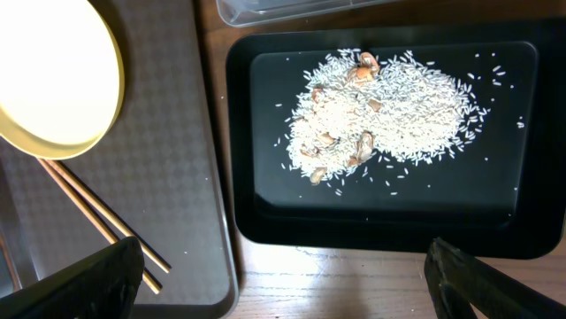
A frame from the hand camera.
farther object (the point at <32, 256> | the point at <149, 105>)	The point at <32, 256>
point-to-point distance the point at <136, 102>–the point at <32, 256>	266 millimetres
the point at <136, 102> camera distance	305 millimetres
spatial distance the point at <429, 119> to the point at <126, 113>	305 millimetres
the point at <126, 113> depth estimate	310 millimetres
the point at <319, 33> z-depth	230 millimetres
